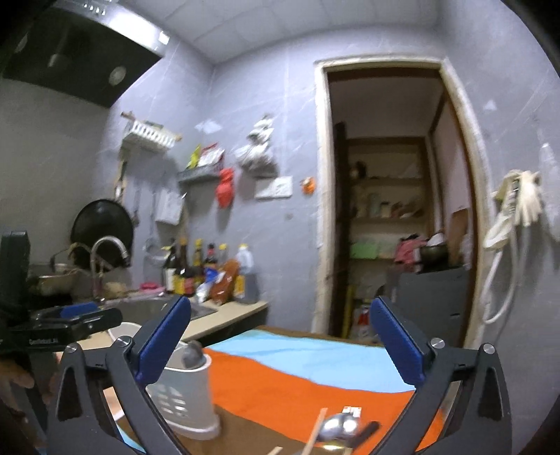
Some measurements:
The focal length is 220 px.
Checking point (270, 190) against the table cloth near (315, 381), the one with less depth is the table cloth near (315, 381).
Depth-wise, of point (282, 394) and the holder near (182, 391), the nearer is the holder near (182, 391).
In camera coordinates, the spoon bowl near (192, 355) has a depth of 0.202 m.
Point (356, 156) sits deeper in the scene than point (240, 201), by 1.049 m.
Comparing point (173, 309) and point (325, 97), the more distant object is point (325, 97).
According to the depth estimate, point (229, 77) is 1.137 m from the camera.
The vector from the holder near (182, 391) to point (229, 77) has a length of 1.571 m.
